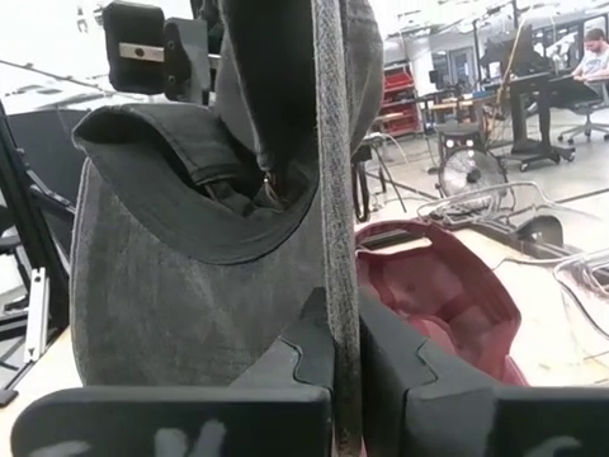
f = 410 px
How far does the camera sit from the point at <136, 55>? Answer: 29.8 centimetres.
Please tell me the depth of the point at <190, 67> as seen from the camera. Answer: 28.7 centimetres.
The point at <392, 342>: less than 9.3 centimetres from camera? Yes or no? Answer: Yes.
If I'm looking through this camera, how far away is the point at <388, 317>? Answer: 8.5 centimetres.
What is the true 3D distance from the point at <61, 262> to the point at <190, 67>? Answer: 53.6 centimetres.
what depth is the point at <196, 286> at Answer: 15.8 centimetres.
